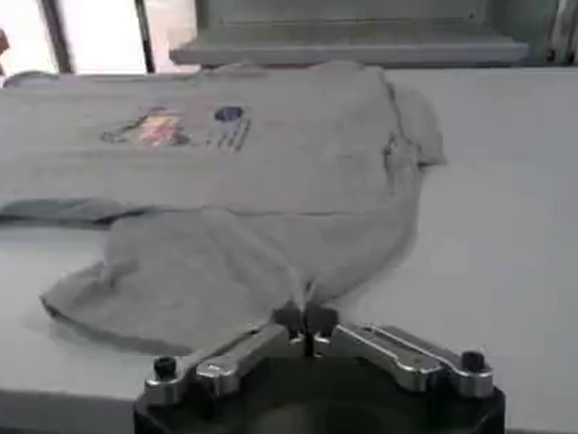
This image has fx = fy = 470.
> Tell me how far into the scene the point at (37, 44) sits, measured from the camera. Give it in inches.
76.8 in
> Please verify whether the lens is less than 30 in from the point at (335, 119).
Yes
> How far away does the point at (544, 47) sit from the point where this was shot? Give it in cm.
105.3 cm
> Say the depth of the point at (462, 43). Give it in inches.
46.2 in
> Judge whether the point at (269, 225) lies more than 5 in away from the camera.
Yes
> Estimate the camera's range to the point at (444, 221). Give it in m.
0.308 m
